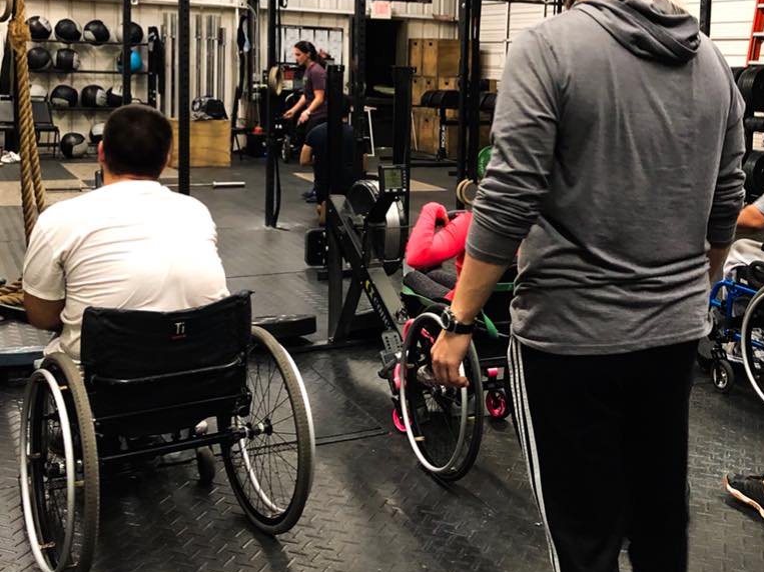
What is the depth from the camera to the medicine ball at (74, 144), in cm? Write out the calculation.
Edge pixels: (59, 143), (89, 143)
Actual span across the line of sight ≈ 34.3 cm
Apparent span = 89 − 59 = 30 px
Focal length ≈ 910 px
Depth = focal length × actual span ÷ apparent span = 910 × 34.3 ÷ 30 = 1040.4 cm
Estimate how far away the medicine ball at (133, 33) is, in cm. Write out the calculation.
Edge pixels: (116, 34), (144, 34)
Actual span across the line of sight ≈ 32.4 cm
Apparent span = 144 − 116 = 28 px
Depth = focal length × actual span ÷ apparent span = 910 × 32.4 ÷ 28 = 1053.0 cm
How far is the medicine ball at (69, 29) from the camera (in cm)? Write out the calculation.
Edge pixels: (54, 30), (81, 31)
Actual span across the line of sight ≈ 31.5 cm
Apparent span = √((81 − 54)² + (31 − 30)²) = 27 px
Depth = focal length × actual span ÷ apparent span = 910 × 31.5 ÷ 27 = 1061.7 cm
